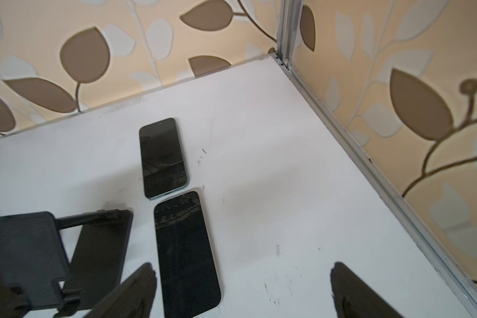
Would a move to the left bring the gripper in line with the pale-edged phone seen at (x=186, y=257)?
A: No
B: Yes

B

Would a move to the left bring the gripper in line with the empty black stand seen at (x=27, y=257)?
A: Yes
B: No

A

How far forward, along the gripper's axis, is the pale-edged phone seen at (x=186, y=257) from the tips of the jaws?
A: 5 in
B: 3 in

A

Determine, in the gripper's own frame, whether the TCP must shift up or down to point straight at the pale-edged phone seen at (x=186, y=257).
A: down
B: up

A

